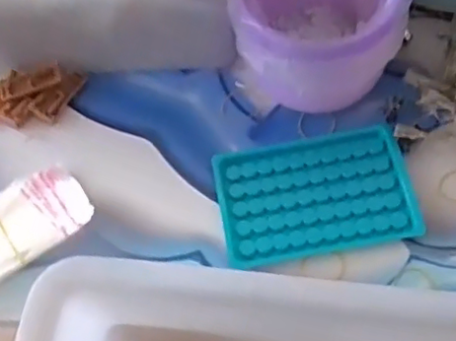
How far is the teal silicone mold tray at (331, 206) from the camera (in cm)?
44.9
